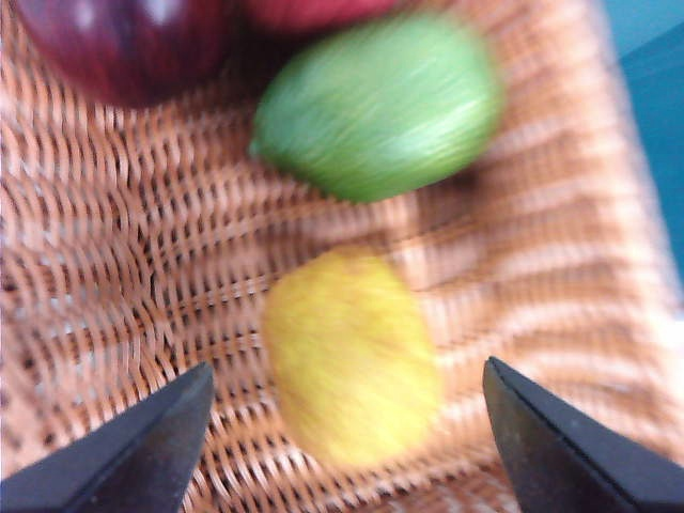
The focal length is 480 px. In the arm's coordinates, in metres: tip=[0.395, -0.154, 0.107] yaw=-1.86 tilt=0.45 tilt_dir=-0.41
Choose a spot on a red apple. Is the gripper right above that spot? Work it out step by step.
Red apple: at (131, 52)
Spot straight below the gripper: (348, 361)
Offset right in the picture ≈ -0.064 m
Offset up in the picture ≈ 0.092 m
Picture right, in the arm's axes = (cos(yaw), sin(yaw)) = (cos(-1.86), sin(-1.86)) = (-0.285, -0.958)
Picture up, in the arm's axes = (-sin(yaw), cos(yaw)) = (0.958, -0.285)
Move = offset right × picture right + offset up × picture up = -0.064 × (-0.285, -0.958) + 0.092 × (0.958, -0.285) = (0.106, 0.035) m
Goal = tip + move = (0.395, -0.154) + (0.106, 0.035) = (0.501, -0.119) m
Length of the move = √(0.106² + 0.035²) = 0.112 m
Lined up (within 0.02 m)? 0.112 ≥ 0.02, so no
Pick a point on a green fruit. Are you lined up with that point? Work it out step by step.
Green fruit: at (388, 106)
Spot straight below the gripper: (348, 361)
Offset right in the picture ≈ 0.013 m
Offset up in the picture ≈ 0.077 m
Picture right, in the arm's axes = (cos(yaw), sin(yaw)) = (cos(-1.86), sin(-1.86)) = (-0.285, -0.958)
Picture up, in the arm's axes = (-sin(yaw), cos(yaw)) = (0.958, -0.285)
Move = offset right × picture right + offset up × picture up = 0.013 × (-0.285, -0.958) + 0.077 × (0.958, -0.285) = (0.070, -0.034) m
Goal = tip + move = (0.395, -0.154) + (0.070, -0.034) = (0.465, -0.188) m
Length of the move = √(0.070² + (-0.034)²) = 0.078 m
Lined up (within 0.02 m)? 0.078 ≥ 0.02, so no
